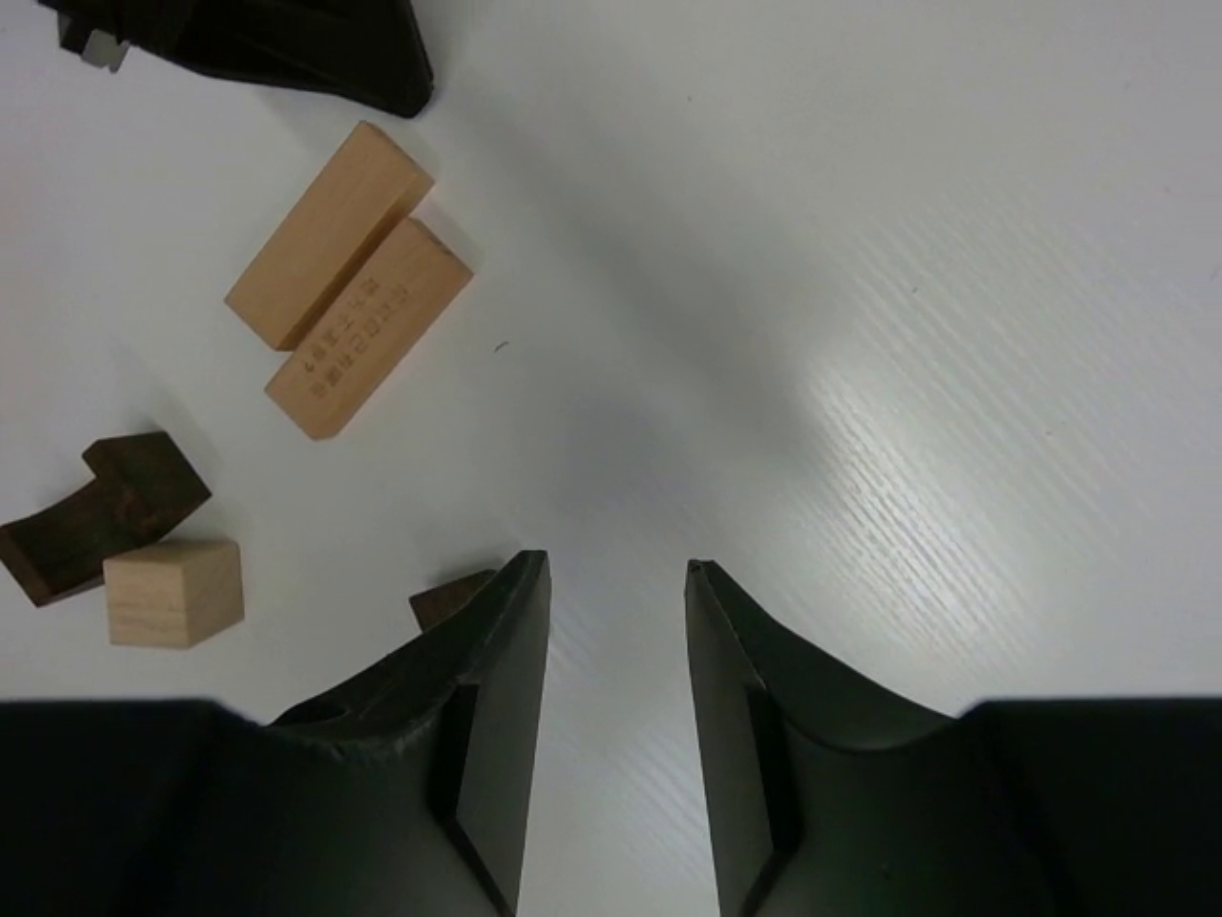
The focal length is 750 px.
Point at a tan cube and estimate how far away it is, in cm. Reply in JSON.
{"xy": [172, 591], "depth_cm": 24.3}
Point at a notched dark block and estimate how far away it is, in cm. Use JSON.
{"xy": [146, 488], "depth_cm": 24.4}
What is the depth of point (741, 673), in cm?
8.7
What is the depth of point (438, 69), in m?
0.235
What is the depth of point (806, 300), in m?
0.229
